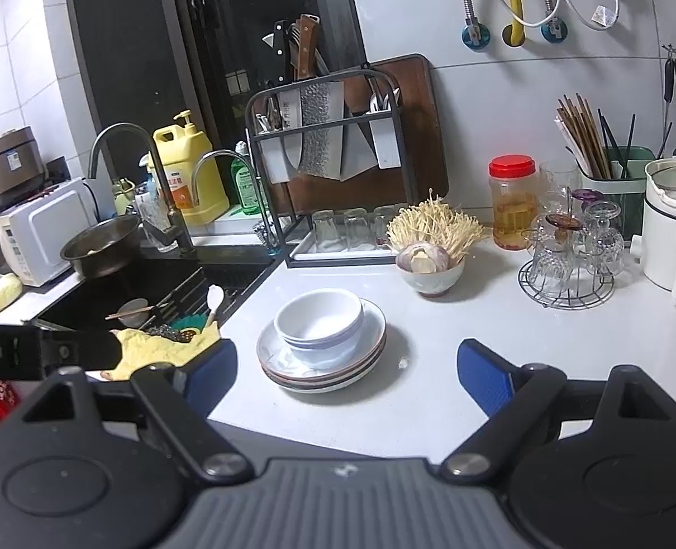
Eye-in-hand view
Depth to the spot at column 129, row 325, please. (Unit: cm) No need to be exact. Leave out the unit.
119
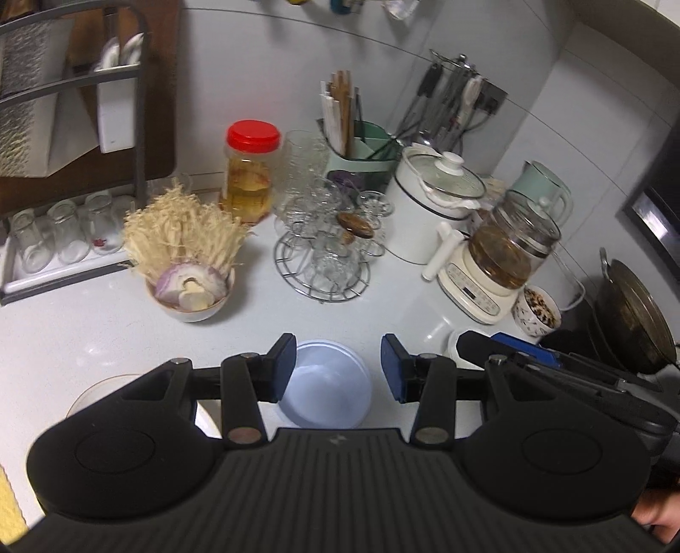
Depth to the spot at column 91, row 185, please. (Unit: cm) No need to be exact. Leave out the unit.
35
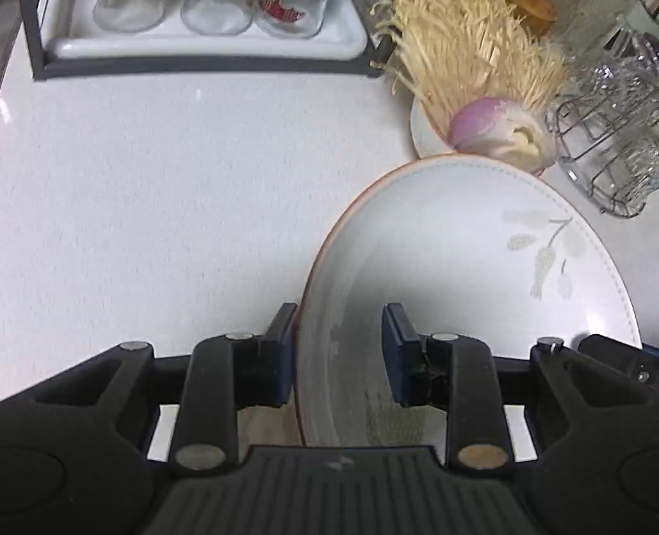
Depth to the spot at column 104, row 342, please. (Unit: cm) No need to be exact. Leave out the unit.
25
